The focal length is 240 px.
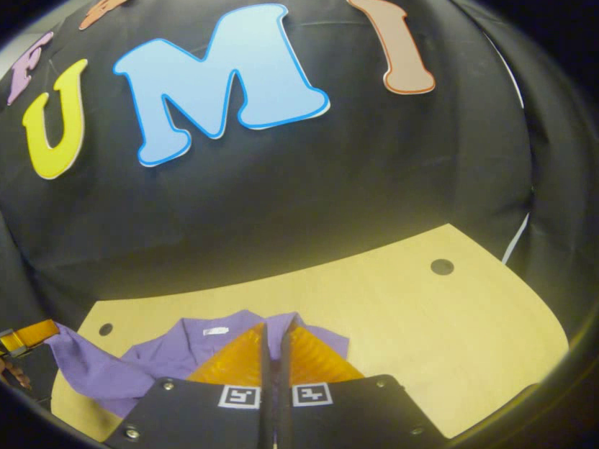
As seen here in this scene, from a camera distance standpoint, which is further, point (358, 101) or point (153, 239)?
point (153, 239)

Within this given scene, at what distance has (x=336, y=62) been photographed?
0.299 metres

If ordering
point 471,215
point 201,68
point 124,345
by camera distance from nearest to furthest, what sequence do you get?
point 201,68 < point 124,345 < point 471,215

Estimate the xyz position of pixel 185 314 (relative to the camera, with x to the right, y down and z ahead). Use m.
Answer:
(-0.253, 0.235, 0.441)

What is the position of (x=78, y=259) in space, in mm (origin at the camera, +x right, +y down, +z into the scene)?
(-600, 112, 410)

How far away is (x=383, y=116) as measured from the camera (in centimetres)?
37.0

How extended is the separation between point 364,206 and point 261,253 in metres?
0.242

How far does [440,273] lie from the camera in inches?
16.19

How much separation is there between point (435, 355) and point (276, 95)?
525 mm

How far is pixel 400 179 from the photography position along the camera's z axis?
44.7 centimetres

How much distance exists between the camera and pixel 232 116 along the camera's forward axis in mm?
328

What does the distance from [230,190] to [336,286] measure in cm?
30.0

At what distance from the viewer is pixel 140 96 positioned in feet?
0.925

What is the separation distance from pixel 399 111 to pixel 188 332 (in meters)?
0.649

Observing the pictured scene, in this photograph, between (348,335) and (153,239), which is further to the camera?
(153,239)

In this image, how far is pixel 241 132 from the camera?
34.7 cm

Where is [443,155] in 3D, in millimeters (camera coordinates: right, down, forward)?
(336, -176, 438)

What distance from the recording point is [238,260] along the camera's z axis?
1.579ft

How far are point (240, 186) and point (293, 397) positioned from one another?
0.380 m

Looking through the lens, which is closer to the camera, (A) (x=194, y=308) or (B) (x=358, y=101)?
(B) (x=358, y=101)

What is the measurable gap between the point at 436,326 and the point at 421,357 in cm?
7.1

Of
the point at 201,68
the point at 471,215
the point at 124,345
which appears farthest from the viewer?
the point at 471,215

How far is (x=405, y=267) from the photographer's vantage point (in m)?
0.459
